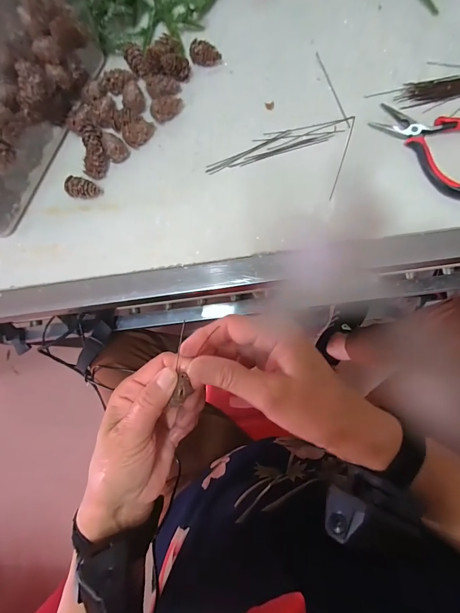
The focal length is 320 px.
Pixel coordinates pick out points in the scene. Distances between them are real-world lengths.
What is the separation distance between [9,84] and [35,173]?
3.70 inches

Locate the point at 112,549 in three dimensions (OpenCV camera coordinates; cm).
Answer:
(-7.9, 16.4, 21.7)

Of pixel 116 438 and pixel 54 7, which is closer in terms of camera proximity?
pixel 116 438

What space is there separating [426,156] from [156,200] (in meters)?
0.286

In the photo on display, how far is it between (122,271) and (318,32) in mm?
349

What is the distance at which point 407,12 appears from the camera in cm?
36.5

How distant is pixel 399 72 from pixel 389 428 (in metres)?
0.374

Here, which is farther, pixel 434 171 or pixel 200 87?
pixel 200 87

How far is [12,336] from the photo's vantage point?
56.0 cm

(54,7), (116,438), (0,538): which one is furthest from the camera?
(0,538)

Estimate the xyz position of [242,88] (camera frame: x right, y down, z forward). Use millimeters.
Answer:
(14, -251, 371)

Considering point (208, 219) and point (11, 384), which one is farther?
point (11, 384)

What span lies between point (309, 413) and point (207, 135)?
0.315m

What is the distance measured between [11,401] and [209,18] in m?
1.287

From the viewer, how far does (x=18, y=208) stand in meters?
0.353

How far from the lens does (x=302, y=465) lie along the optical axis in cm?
37.1

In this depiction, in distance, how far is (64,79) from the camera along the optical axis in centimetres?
34.5

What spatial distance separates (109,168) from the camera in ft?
1.191

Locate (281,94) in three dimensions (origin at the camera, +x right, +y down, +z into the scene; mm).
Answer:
(58, -241, 367)

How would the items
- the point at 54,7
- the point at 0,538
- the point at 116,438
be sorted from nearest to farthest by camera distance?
the point at 116,438 < the point at 54,7 < the point at 0,538

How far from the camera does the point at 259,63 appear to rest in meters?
0.373

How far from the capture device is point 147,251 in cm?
34.6

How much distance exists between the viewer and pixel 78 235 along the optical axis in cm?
35.5
